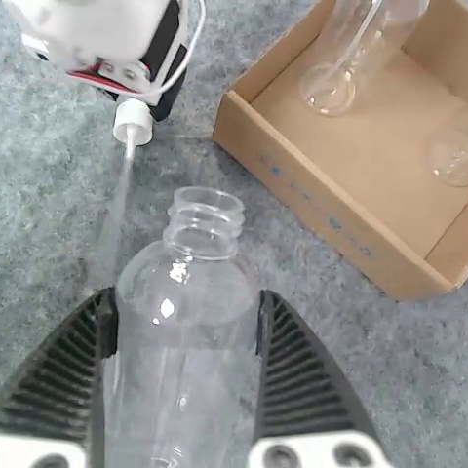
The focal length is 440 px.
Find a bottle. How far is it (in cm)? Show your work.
Location: (345, 41)
Edges: (327, 21), (384, 65)
Size in pixels = √((384 − 327)² + (65 − 21)²) = 72 px
True size ≈ 4.5 cm
Depth = focal length × true size ÷ size in pixels = 440 × 4.5 ÷ 72 = 27.5 cm
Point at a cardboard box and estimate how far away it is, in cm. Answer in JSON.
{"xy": [351, 175], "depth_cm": 28.5}
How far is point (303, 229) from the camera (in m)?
0.27
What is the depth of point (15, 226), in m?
0.26
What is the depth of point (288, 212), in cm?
27.7
